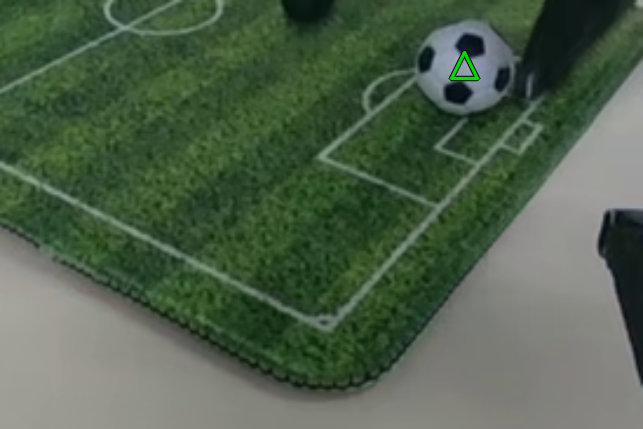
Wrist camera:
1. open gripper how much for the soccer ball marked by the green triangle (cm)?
Approx. 2.4 centimeters
